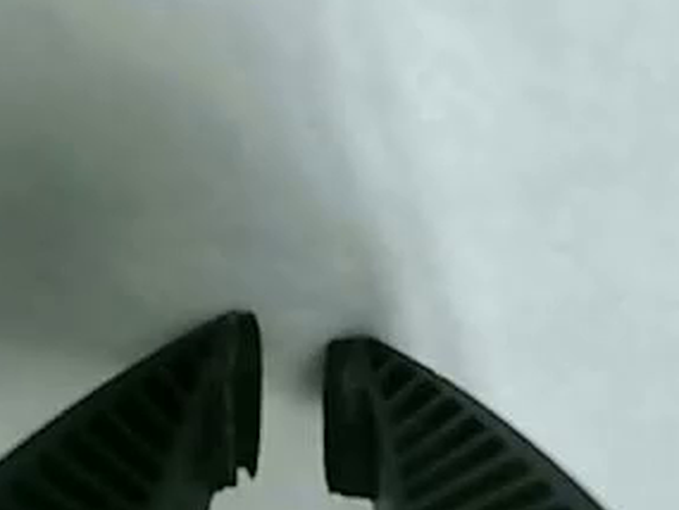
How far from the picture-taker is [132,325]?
0.12 m

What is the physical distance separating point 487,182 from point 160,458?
0.138 feet

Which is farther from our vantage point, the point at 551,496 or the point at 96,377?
the point at 96,377

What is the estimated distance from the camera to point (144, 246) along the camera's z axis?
0.11 meters

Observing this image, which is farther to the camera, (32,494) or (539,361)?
(539,361)

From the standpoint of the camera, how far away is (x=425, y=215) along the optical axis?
110 mm

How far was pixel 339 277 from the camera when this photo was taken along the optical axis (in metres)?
0.12

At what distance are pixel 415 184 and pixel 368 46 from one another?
0.02 meters

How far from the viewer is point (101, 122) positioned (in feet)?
0.35

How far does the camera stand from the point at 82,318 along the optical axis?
0.391 feet

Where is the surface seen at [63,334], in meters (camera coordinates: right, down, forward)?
(-0.031, 0.009, 0.121)

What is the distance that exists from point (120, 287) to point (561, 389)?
0.05m

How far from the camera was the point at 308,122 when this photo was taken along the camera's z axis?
10.5cm

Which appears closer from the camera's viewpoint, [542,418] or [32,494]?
[32,494]

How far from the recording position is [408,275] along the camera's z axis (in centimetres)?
11.4

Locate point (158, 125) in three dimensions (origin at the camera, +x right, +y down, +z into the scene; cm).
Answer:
(-1.8, -1.3, 10.6)

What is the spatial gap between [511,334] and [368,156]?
27 millimetres

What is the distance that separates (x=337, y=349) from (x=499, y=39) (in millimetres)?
39

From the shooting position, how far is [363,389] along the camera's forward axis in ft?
0.37

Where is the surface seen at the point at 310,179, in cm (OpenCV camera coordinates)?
(-0.3, -0.8, 10.9)

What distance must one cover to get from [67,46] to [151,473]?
0.136 feet
